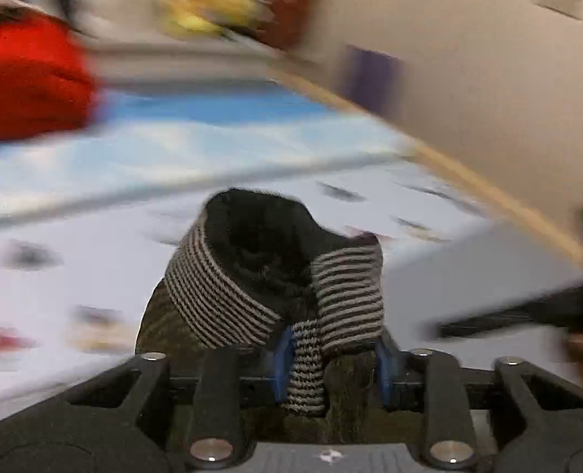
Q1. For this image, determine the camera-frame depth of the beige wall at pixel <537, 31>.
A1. 1.056 m.

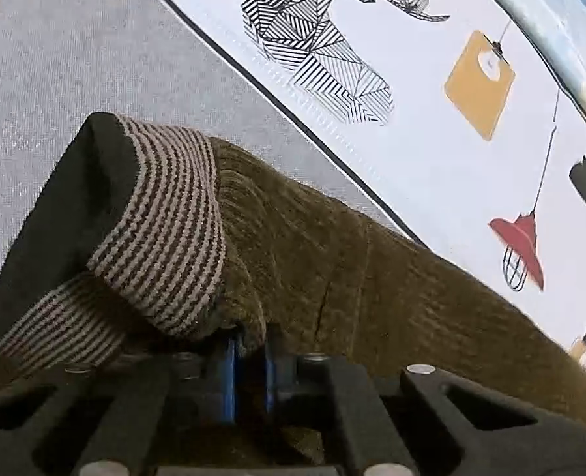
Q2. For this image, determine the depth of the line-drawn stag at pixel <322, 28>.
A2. 0.310 m.

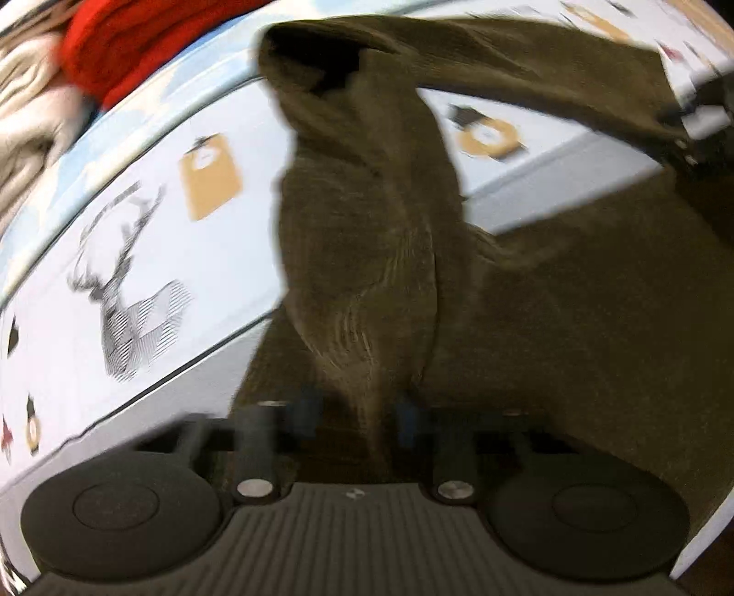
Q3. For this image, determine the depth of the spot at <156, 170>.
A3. 0.337 m.

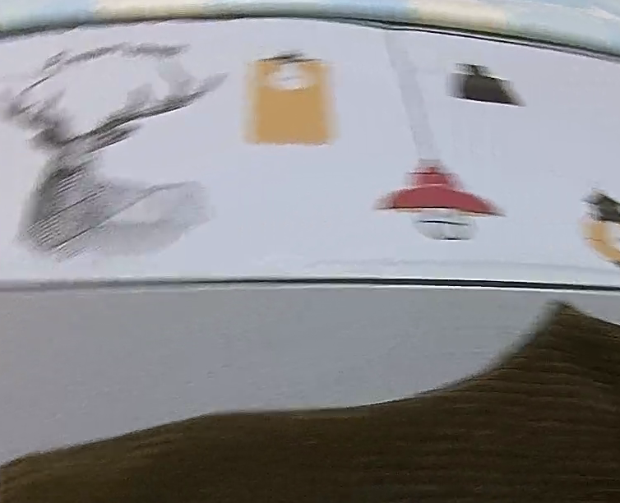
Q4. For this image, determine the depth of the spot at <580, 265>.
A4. 0.375 m.

